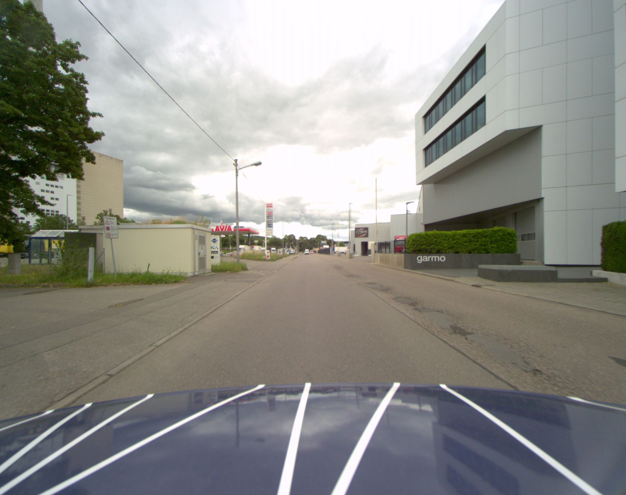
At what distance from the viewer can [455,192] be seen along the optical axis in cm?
2480

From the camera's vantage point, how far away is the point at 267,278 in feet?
53.1

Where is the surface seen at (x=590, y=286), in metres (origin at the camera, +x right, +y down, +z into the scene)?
(10.19, 1.45, 9.85)

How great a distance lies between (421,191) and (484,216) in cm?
1418

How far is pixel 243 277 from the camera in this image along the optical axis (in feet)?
51.1

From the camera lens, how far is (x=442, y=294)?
9375 mm

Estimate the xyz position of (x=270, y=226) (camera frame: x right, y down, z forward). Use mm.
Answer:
(-7757, -3797, 47665)

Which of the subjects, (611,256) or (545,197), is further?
(545,197)

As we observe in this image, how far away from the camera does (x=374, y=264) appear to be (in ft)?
84.8

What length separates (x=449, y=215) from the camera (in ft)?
84.6

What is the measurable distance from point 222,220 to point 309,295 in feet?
225

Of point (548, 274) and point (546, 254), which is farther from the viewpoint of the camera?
point (546, 254)

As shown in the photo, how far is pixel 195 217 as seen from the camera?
1546cm

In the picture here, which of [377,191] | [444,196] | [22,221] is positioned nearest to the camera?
[22,221]

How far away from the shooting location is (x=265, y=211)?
47.6m

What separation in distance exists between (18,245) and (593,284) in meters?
25.7

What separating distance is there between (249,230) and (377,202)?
26.1m

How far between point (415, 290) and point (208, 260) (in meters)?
12.4

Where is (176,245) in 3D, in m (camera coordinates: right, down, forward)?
(-7.38, -0.07, 14.09)

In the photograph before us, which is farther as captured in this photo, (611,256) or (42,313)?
(611,256)

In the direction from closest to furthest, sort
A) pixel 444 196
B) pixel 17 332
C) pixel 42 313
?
pixel 17 332 → pixel 42 313 → pixel 444 196

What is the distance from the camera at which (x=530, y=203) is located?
1728 cm

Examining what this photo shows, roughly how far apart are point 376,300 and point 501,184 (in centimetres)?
1677
